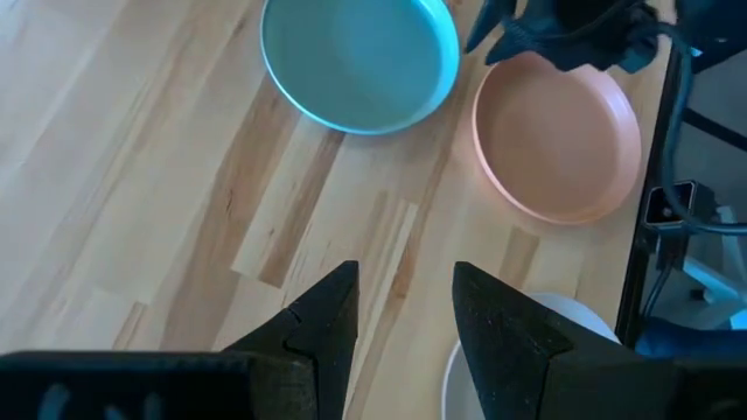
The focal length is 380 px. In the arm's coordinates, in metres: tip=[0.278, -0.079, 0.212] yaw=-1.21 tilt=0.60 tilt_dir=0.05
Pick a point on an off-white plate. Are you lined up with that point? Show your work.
Off-white plate: at (460, 403)
Where the gripper would land if lowered vertically: (336, 293)
Offset right in the image ~ 0.111 m
Offset up in the image ~ -0.095 m
Image right, in the arm's axes = (cos(yaw), sin(yaw)) = (cos(-1.21), sin(-1.21)) = (0.353, -0.936)
Image up, in the arm's axes = (-sin(yaw), cos(yaw)) = (0.936, 0.353)
Move = offset right * image right + offset up * image up = 0.111 * (0.353, -0.936) + (-0.095) * (0.936, 0.353) = (-0.050, -0.137) m
Target = tip + move = (0.278, -0.079) + (-0.050, -0.137) = (0.228, -0.216) m
Length of the move = sqrt((-0.050)**2 + (-0.137)**2) = 0.146 m
Lined up (within 0.02 m)? 0.146 >= 0.02, so no
